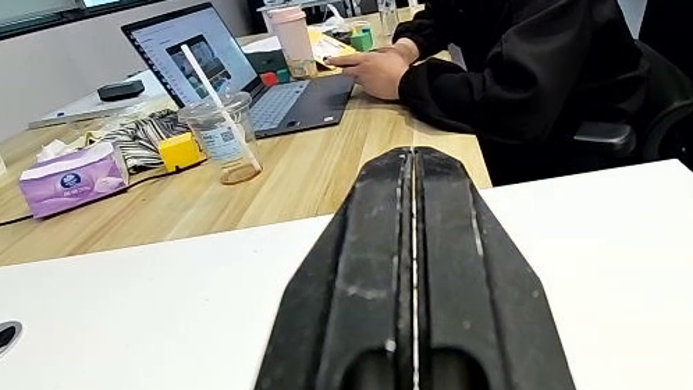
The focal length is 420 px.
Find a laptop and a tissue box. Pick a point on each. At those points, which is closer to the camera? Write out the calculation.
Laptop: pixel (301, 105), depth: about 92.3 cm
Tissue box: pixel (74, 180), depth: about 63.9 cm
Comparison: 63.9 < 92.3
Closer to the camera: tissue box
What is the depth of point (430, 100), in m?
0.686
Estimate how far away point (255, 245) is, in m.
0.461
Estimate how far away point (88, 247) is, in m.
0.552
